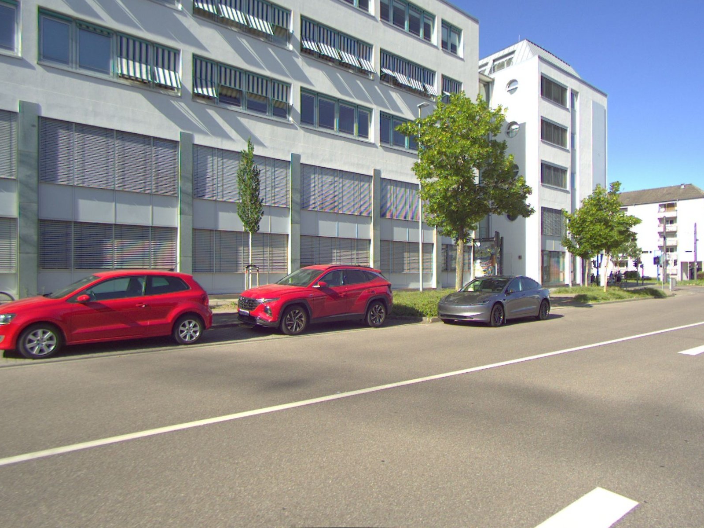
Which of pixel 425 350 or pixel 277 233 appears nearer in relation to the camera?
pixel 425 350

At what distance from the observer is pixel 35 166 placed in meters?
15.2

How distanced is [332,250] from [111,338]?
16.0 m

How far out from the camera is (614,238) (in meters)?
25.3

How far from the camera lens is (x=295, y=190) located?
21611 mm

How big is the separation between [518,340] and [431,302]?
5.49 m

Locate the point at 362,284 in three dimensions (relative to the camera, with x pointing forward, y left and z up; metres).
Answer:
(11.75, -0.28, -0.55)

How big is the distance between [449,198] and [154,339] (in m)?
10.7

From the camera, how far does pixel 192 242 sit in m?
18.7

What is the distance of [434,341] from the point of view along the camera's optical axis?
924 cm

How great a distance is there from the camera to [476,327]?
11651 mm

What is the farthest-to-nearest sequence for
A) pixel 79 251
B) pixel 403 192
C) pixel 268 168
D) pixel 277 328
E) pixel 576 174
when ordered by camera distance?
pixel 576 174 → pixel 403 192 → pixel 268 168 → pixel 79 251 → pixel 277 328

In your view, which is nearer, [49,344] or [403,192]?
[49,344]

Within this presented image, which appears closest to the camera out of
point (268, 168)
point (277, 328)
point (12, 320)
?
point (12, 320)

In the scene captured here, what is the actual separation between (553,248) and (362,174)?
22.3 metres

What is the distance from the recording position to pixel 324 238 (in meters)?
23.1

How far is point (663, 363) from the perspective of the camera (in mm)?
7287

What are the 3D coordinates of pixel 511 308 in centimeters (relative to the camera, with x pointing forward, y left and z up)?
(1303, -476, -128)

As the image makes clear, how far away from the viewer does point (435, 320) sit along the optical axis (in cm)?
1373

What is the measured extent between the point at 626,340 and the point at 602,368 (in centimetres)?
337

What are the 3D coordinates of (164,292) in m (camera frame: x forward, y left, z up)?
(8.47, 3.70, -0.55)

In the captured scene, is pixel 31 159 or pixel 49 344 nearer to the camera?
pixel 49 344

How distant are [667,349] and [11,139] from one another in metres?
19.7
